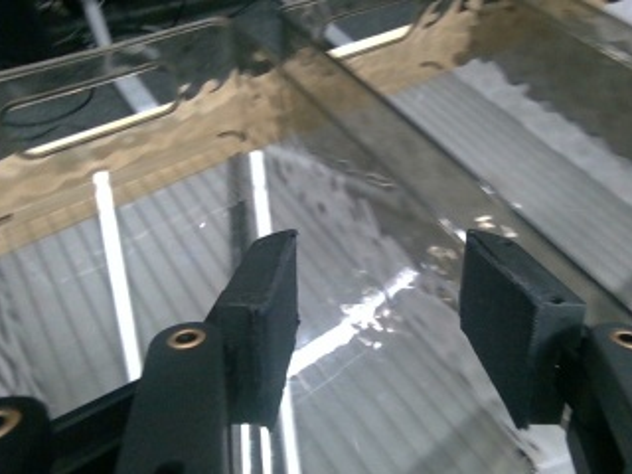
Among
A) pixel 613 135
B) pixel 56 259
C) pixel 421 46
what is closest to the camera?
pixel 56 259

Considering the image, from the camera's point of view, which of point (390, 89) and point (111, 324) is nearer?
point (111, 324)

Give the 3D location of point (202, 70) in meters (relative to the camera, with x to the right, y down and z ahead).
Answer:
(-0.062, -0.092, 0.240)

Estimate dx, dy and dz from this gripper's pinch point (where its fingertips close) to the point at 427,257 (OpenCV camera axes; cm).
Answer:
(3.3, 0.2, 7.5)

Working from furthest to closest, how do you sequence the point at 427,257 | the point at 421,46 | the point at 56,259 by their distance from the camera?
the point at 421,46, the point at 56,259, the point at 427,257

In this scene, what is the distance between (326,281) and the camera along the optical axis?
0.222 m

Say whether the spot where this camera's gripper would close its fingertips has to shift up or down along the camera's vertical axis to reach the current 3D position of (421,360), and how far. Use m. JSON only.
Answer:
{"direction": "down", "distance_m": 0.051}

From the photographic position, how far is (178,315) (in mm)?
209

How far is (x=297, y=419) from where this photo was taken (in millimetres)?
184

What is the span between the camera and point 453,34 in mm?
334

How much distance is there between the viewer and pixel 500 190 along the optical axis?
0.884ft

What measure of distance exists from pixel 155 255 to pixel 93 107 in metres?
0.082

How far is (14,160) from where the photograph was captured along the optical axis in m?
0.222

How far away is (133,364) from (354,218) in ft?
0.402

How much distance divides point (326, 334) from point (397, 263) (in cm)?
4.8

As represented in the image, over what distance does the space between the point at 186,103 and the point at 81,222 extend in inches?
3.42

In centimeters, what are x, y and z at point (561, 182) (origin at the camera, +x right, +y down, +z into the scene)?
(16.4, -3.6, 27.5)

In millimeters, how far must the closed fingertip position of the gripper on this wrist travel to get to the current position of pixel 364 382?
100

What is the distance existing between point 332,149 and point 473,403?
0.135m

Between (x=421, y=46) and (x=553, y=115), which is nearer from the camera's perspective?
(x=553, y=115)

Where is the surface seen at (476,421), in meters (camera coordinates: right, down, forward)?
(0.072, 0.082, 0.186)

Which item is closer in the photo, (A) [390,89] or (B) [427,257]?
(B) [427,257]

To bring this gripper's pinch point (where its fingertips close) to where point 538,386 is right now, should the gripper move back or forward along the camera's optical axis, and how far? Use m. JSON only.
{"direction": "back", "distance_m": 0.042}

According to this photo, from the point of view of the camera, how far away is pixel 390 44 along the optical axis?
309 millimetres

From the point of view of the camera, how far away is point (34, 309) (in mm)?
209

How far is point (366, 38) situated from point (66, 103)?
19.0cm

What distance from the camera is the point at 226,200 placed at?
250 mm
